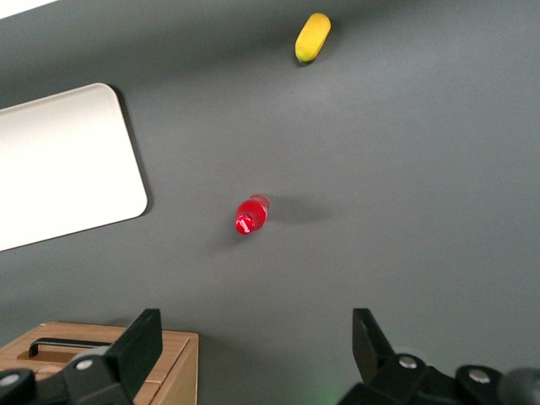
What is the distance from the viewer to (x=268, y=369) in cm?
68.9

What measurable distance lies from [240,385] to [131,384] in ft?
2.198

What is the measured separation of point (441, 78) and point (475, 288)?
0.424 meters

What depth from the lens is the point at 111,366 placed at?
0.104m

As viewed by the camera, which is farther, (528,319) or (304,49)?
(528,319)

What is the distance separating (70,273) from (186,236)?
10.14 inches

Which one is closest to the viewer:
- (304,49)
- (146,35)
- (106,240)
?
(304,49)

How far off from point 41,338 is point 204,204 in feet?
1.264

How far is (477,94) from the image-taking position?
0.606 metres

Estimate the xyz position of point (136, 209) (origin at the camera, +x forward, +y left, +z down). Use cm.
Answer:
(64.7, 27.5, 1.3)

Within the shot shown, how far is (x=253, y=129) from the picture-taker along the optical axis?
62.3 cm

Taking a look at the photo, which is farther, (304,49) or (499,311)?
(499,311)

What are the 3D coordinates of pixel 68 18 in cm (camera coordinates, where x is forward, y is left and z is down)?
(60.1, 38.3, -34.5)

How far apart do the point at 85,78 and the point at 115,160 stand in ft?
0.538

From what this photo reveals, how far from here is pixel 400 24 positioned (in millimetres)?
593

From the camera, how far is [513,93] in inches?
23.79

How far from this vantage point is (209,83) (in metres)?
0.613

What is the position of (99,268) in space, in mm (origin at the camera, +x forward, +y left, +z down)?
(665, 358, 135)

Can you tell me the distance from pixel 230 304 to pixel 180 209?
0.719 ft

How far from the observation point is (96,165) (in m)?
0.637

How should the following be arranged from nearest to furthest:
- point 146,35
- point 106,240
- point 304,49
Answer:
1. point 304,49
2. point 146,35
3. point 106,240

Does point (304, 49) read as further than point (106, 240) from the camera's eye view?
No

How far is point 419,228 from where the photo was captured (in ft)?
2.112
